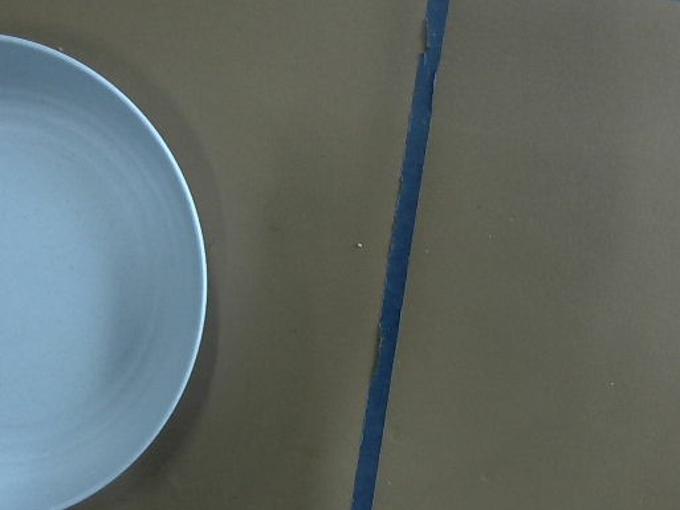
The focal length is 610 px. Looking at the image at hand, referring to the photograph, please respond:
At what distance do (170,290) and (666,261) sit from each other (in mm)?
235

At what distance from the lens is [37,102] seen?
0.291 m

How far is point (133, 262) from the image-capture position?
0.967 feet

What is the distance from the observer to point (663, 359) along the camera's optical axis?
0.289 meters

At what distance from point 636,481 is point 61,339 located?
0.285 metres

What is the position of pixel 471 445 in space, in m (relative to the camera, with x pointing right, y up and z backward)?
(0.064, -0.092, -0.296)

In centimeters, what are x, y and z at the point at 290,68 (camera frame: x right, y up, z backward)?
(-2.4, 9.0, -29.4)

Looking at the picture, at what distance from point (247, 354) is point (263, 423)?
0.035 metres

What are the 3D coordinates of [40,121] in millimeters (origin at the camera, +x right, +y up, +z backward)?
(-143, 64, -294)

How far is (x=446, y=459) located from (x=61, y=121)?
0.806 ft

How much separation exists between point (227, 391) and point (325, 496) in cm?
7.0

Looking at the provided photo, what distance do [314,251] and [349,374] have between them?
62mm

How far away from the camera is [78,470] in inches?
11.32

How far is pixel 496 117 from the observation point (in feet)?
0.948

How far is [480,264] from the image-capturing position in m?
0.292

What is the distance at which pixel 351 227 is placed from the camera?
0.296 m

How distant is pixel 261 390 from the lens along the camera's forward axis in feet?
0.987

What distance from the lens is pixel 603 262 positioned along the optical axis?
0.288 m
